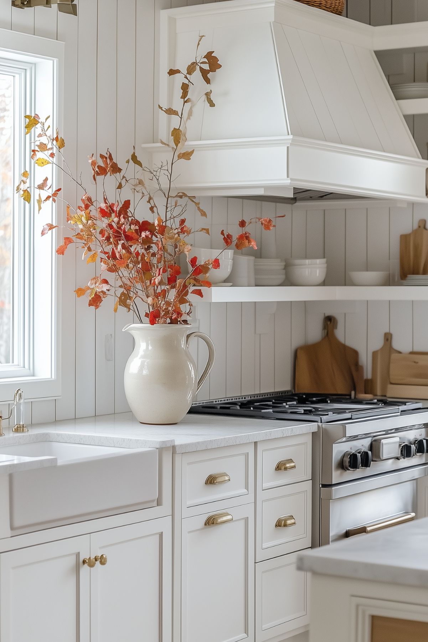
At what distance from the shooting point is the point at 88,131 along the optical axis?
324cm

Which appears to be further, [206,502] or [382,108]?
[382,108]

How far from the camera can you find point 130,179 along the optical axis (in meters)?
3.39

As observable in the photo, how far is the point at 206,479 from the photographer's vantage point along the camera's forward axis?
9.04 ft

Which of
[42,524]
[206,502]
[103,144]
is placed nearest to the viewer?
[42,524]

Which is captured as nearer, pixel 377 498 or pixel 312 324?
pixel 377 498

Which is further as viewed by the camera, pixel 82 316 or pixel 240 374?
pixel 240 374

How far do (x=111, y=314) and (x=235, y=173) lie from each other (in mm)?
717

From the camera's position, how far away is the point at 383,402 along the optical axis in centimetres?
377

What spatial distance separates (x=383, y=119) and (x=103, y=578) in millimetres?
2350

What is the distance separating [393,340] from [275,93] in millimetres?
1457

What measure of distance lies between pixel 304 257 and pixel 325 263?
1.06ft

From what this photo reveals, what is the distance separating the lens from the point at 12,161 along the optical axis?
3.09 m

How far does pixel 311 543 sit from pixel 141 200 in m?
1.47

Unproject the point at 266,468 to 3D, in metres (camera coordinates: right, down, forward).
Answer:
(0.18, 0.51, 2.97)

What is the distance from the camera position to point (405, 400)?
13.2 ft

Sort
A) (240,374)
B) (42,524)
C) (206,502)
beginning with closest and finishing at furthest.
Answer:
1. (42,524)
2. (206,502)
3. (240,374)

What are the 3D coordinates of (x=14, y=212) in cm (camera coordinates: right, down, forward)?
(-71, -39, 311)

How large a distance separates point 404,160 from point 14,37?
1.73 meters

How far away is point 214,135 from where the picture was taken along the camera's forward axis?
3338 mm

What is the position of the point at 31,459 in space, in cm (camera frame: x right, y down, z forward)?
(-46, 35, 221)

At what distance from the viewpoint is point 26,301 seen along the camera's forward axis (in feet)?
10.3

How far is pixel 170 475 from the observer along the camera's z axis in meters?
2.63
